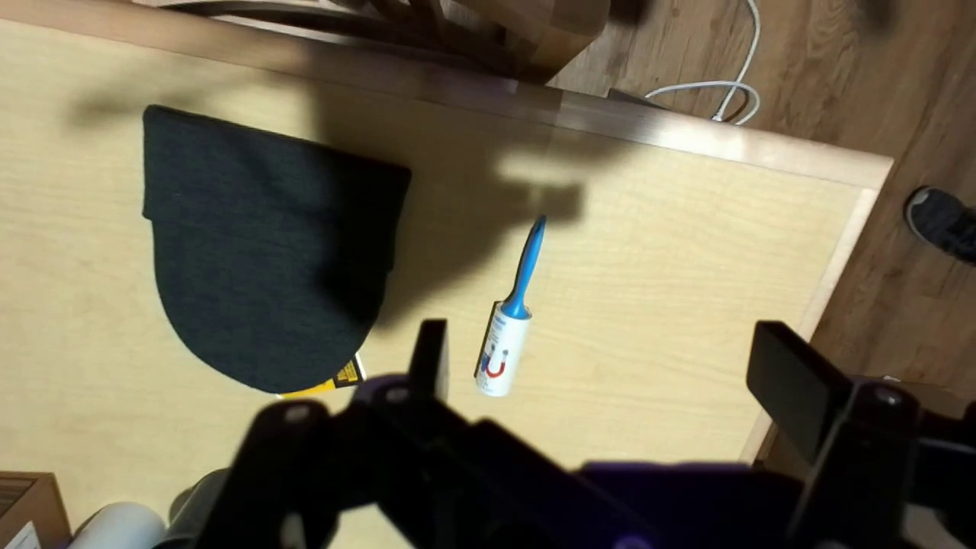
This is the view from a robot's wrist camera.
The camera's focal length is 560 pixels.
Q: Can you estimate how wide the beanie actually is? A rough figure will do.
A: 18 cm
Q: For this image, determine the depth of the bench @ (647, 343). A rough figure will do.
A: 51 cm
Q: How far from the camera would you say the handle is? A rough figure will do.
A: 47 cm
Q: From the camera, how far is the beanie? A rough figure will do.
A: 45 cm
